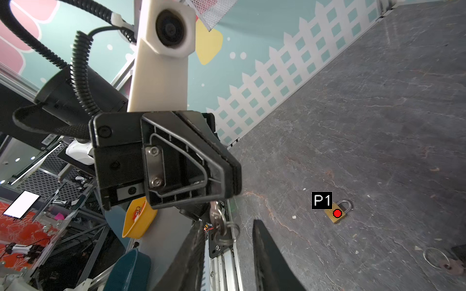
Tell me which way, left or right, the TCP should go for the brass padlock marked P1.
Right
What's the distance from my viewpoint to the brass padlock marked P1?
28.3 centimeters
